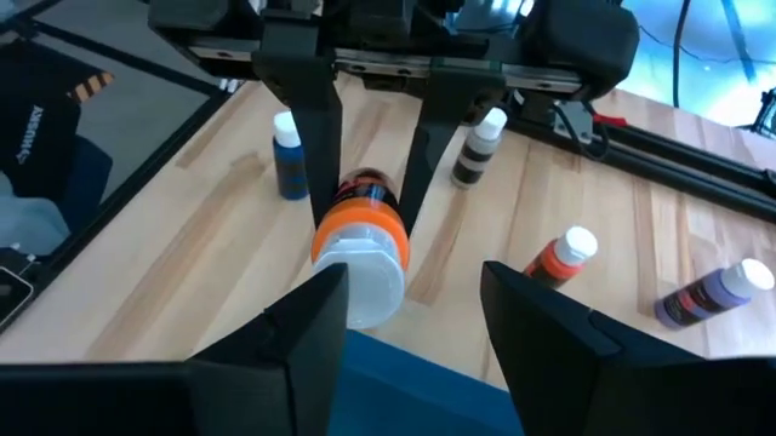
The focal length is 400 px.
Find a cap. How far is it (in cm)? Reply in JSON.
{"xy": [575, 247], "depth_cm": 31.0}
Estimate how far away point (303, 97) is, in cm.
16.0
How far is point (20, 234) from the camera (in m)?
0.40
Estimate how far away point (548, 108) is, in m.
0.50
